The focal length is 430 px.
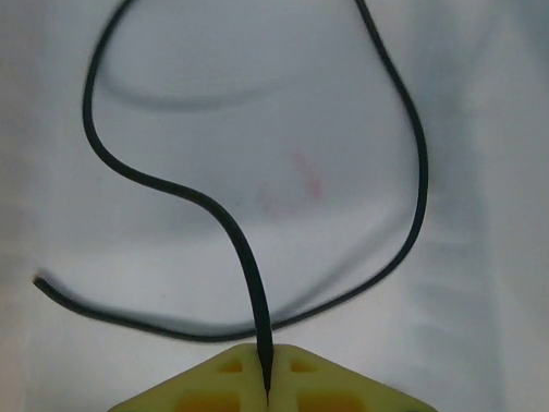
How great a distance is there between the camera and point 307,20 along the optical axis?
0.511ft

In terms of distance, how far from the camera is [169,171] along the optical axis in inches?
5.83

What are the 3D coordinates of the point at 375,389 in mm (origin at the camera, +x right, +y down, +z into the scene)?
(17, 30, 70)

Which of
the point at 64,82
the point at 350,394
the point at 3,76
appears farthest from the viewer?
the point at 64,82

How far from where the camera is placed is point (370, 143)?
0.524ft

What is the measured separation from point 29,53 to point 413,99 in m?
0.132

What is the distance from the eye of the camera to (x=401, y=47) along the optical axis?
0.160m

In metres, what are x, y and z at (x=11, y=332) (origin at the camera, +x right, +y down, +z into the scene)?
(-0.084, 0.041, 0.133)

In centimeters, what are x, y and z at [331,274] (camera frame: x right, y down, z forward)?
(2.1, 2.5, 15.6)

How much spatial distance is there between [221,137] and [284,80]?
0.103 feet

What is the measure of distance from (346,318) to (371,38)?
0.340ft

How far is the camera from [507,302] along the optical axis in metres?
0.125

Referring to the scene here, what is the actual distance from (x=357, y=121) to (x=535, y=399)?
102 mm

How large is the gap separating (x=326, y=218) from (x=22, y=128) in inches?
4.15

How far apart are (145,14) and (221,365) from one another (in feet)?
0.403

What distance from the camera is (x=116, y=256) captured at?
0.144m

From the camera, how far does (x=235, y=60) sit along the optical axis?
0.152 metres

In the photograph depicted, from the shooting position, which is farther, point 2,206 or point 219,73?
point 219,73

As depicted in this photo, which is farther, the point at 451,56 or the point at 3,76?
the point at 451,56

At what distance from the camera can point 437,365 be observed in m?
0.146

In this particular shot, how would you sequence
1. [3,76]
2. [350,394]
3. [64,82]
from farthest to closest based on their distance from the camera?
[64,82] > [3,76] > [350,394]

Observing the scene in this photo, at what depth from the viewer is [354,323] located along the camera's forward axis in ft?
0.513

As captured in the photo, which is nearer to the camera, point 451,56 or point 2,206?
point 2,206
